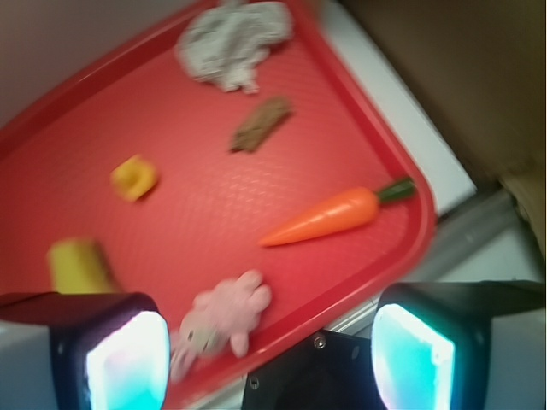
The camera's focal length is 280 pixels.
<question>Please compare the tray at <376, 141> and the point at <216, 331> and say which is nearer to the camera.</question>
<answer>the point at <216, 331></answer>
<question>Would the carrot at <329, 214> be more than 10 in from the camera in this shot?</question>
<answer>no</answer>
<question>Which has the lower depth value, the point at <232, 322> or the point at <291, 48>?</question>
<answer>the point at <232, 322></answer>
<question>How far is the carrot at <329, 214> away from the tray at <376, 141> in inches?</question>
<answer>3.1 in</answer>
